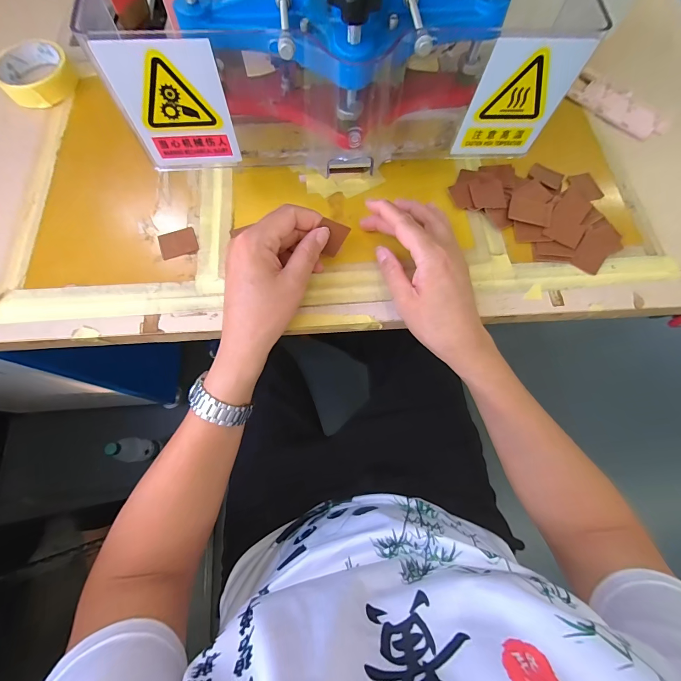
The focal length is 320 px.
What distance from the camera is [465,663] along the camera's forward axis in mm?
190

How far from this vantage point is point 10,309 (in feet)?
1.081

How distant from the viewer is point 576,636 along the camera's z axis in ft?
0.619

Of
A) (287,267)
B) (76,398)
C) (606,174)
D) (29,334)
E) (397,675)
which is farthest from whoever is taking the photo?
(76,398)

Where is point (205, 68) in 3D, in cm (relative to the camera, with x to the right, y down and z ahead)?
(-10.0, -20.1, 24.0)

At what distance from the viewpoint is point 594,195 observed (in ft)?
1.310

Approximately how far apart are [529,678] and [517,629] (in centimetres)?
2.7

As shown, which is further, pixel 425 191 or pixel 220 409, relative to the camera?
pixel 425 191

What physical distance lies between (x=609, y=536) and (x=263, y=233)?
1.348 ft

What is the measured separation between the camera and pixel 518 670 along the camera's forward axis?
0.179m

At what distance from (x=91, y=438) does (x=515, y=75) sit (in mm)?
1501

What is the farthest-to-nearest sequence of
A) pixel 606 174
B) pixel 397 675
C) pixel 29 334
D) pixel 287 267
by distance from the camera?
pixel 606 174 → pixel 29 334 → pixel 287 267 → pixel 397 675

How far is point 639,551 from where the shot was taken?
29.3 centimetres

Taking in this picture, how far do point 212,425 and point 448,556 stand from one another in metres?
0.244

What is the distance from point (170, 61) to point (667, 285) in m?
0.525

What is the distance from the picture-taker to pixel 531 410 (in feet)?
1.051

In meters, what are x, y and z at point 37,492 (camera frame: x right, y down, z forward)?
(-0.952, 0.478, 1.021)

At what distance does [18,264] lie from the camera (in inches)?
13.46

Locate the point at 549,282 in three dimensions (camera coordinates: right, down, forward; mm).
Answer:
(231, -64, 359)

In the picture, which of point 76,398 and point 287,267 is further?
point 76,398

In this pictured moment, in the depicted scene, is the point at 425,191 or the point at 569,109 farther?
the point at 569,109

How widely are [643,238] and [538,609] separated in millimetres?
413

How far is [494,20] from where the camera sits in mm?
273
